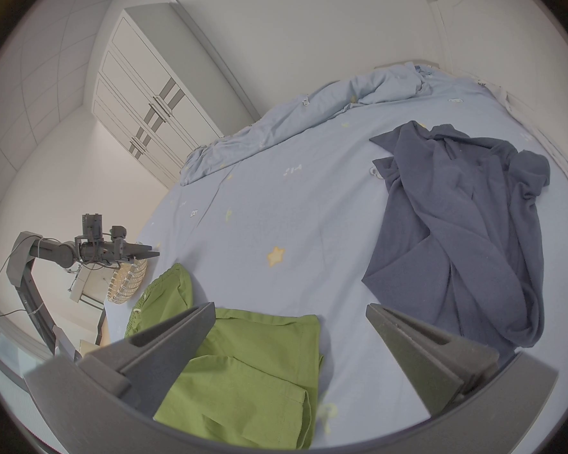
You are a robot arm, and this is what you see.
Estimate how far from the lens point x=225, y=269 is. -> approx. 312 millimeters
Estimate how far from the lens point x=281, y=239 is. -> approx. 287 millimeters
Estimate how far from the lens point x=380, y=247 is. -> approx. 192 millimeters
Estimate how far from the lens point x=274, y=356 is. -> approx. 165 millimeters
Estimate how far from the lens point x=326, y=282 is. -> approx. 204 millimeters
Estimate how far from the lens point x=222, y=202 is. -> approx. 498 millimeters
